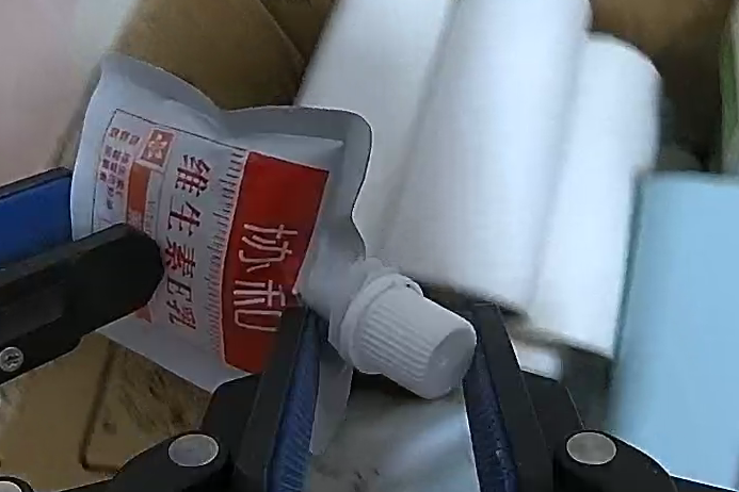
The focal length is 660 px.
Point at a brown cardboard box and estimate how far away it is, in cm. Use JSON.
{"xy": [235, 1], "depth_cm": 23.0}
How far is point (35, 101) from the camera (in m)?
0.473
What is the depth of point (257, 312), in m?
0.118
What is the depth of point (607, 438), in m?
0.076
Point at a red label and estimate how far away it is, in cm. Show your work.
Location: (276, 208)
Edges: (225, 254), (297, 274)
Span in pixels = sqrt((297 - 225)**2 + (274 - 254)**2) = 75 px
Real span ~ 1.4 cm
Distance = focal length * real span / span in pixels = 660 * 1.4 / 75 = 12.3 cm
